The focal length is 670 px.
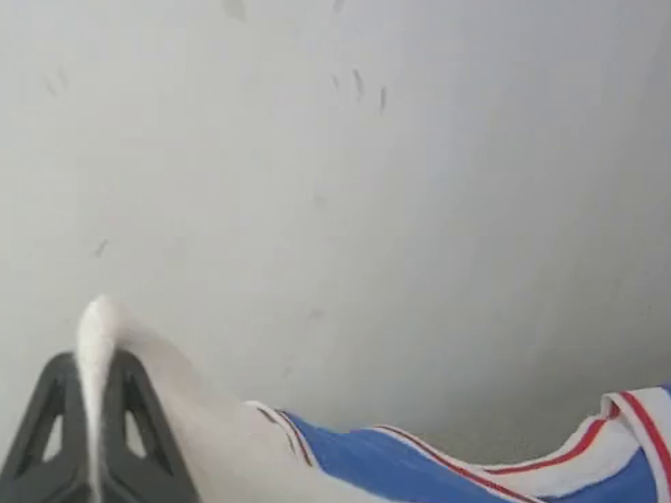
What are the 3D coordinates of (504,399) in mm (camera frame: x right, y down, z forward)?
(133, 123, 624)

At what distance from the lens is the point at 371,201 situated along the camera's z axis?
465 millimetres

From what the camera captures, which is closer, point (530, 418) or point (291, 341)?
point (291, 341)

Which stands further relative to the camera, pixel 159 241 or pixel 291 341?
pixel 291 341

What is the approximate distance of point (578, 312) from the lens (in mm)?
604

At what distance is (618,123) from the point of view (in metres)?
0.520

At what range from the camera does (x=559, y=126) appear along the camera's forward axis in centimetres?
50.0

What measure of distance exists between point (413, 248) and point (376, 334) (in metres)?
0.072

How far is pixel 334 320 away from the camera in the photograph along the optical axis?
0.503 metres

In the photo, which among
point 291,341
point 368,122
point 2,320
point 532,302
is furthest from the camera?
point 532,302

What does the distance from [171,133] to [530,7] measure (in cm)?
22.1

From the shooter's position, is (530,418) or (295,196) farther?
(530,418)

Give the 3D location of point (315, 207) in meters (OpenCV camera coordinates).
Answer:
(-0.014, -0.028, 0.449)

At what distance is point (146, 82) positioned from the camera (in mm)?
361

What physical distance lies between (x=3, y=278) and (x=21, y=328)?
0.130ft

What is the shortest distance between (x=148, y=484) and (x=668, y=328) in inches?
25.83

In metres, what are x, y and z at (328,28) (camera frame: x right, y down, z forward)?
(-0.005, -0.123, 0.395)

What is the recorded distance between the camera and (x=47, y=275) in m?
0.389

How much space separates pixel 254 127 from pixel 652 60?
0.263 meters

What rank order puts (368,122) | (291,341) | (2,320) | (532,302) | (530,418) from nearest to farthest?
(2,320) < (368,122) < (291,341) < (532,302) < (530,418)

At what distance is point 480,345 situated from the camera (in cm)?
57.8

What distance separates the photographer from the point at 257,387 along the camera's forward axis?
1.662ft

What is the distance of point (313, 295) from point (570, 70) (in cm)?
20.9
